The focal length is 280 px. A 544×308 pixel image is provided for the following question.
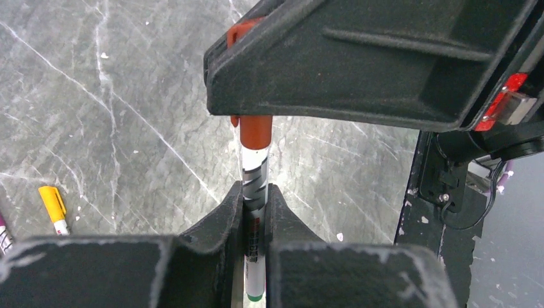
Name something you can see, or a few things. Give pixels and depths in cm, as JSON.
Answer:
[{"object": "orange cap", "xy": [256, 131], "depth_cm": 9.2}, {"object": "white pen", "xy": [255, 183], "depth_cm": 10.5}, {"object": "yellow-capped pen", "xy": [52, 206], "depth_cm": 28.8}]

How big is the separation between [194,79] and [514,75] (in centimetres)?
35.4

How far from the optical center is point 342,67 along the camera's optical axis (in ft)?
0.254

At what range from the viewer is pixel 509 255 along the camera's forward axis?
38.9 cm

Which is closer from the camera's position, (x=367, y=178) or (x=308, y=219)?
(x=308, y=219)

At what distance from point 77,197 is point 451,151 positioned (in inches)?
19.02

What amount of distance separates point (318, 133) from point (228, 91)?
0.327m

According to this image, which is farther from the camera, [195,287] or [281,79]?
[281,79]

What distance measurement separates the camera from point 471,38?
3.06 inches

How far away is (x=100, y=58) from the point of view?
359mm

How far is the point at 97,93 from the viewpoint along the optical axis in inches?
13.57

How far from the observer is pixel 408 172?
0.402 metres

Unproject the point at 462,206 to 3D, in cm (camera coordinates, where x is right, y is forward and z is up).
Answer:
(27.7, 39.6, -7.4)

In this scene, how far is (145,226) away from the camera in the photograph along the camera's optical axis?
31.0cm

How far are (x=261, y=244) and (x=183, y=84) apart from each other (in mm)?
343

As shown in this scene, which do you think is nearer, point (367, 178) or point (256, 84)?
point (256, 84)

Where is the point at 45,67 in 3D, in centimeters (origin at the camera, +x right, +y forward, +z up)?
(-28.1, 34.1, 11.0)

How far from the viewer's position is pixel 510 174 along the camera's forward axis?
0.424 metres
